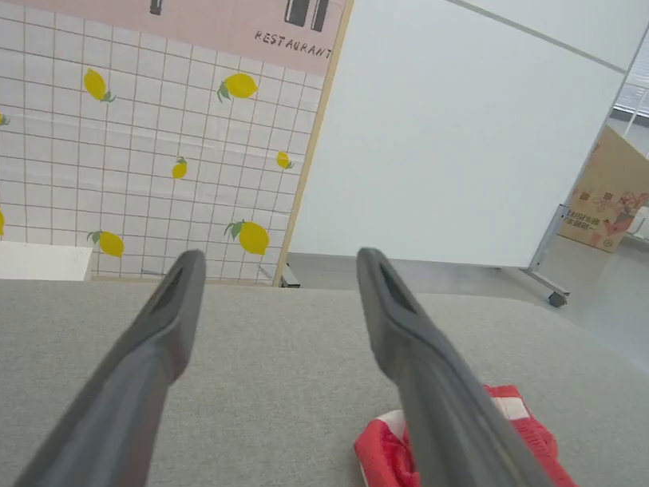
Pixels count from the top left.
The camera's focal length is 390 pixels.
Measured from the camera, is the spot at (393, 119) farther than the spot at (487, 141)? no
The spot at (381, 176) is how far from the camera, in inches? 47.5
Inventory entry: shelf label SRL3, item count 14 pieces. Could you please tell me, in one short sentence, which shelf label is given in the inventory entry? The shelf label is SRL3.
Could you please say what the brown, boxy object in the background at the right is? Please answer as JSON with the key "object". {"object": "cardboard box"}
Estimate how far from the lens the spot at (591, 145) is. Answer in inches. 58.8
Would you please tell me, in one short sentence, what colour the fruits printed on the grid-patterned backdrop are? The printed fruits are yellow.
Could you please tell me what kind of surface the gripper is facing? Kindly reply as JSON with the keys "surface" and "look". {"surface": "flat tabletop-like surface", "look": "plain and grey"}
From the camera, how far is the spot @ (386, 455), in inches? 10.3
